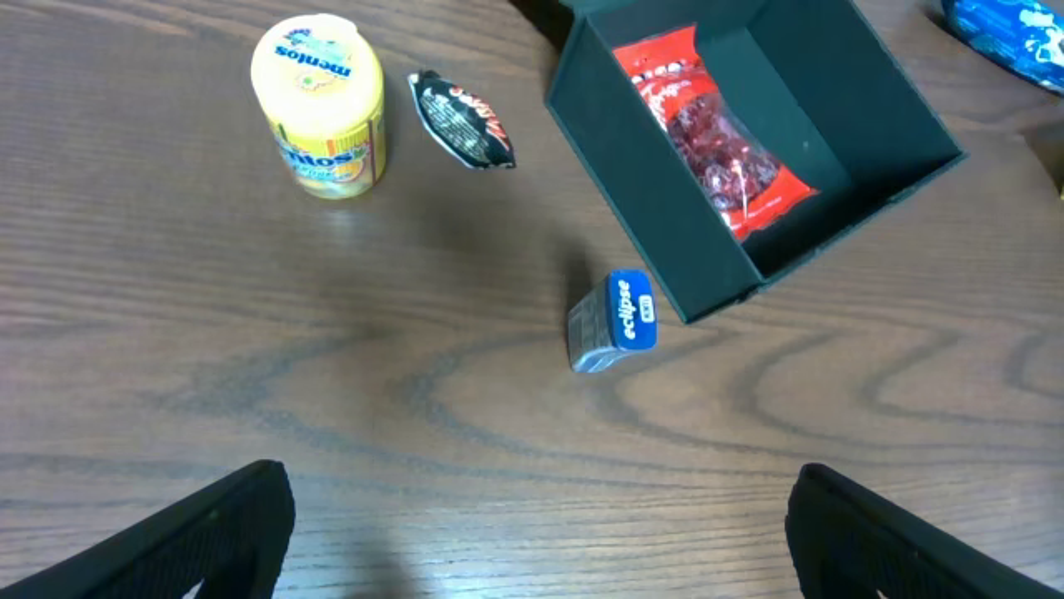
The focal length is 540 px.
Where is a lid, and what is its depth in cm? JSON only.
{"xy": [316, 67], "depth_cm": 23.6}
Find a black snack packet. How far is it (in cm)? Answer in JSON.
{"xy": [459, 118], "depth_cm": 33.2}
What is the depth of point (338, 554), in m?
0.27
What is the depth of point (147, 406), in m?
0.27
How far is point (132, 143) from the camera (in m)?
0.30
